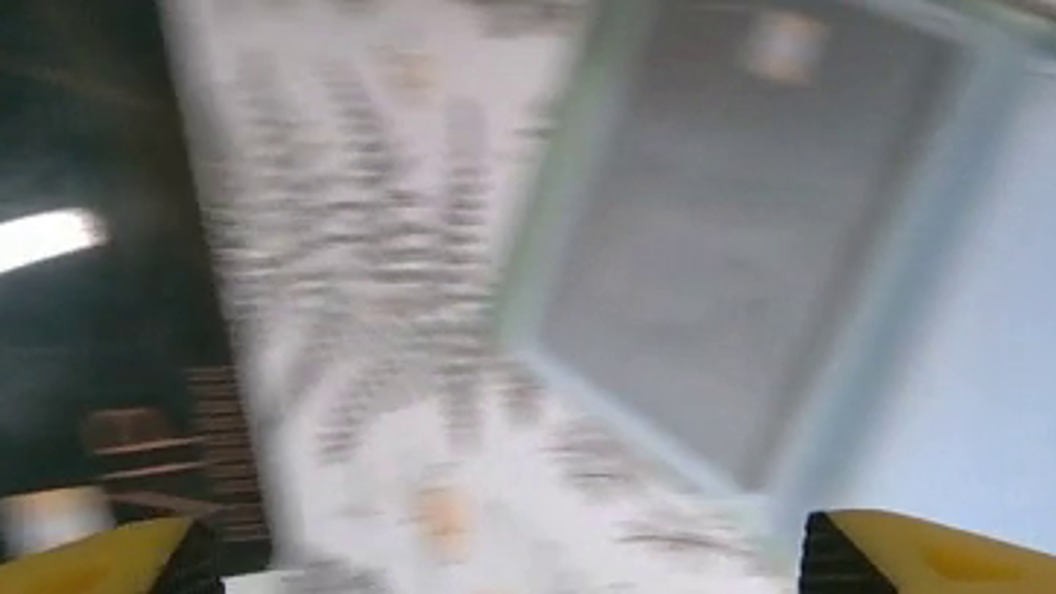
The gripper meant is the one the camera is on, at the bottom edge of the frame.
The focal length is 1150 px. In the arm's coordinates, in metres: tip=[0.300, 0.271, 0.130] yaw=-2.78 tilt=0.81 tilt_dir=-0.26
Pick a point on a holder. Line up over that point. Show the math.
Holder: at (931, 250)
Spot straight below the gripper: (960, 354)
Gap right in the image: about -0.003 m
Gap up in the image: about 0.016 m
Image right, in the arm's axes = (cos(yaw), sin(yaw)) = (cos(-2.78), sin(-2.78)) = (-0.935, -0.354)
Image up, in the arm's axes = (-sin(yaw), cos(yaw)) = (0.354, -0.935)
Move = gap right * image right + gap up * image up = -0.003 * (-0.935, -0.354) + 0.016 * (0.354, -0.935) = (0.008, -0.014) m
Target = tip + move = (0.300, 0.271) + (0.008, -0.014) = (0.308, 0.257) m
Distance to move = sqrt(0.008^2 + (-0.014)^2) = 0.016 m
Lined up to begin with (within 0.02 m)? 0.016 < 0.02, so yes
